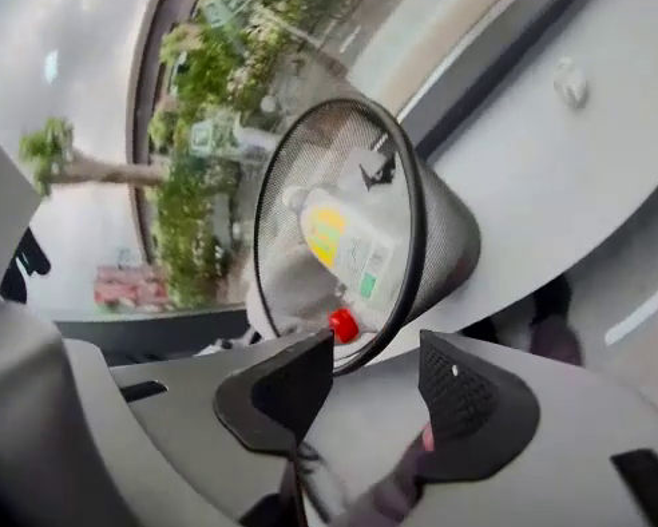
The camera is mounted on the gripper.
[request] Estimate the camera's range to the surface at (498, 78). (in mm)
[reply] 166 millimeters.
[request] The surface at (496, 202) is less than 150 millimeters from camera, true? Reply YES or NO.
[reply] NO.
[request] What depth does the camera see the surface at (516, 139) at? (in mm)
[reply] 184 millimeters.
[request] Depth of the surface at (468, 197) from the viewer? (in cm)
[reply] 26 centimeters.
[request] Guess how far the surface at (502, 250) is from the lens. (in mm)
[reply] 231 millimeters.
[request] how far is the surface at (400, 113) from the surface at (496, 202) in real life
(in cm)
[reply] 24 centimeters.
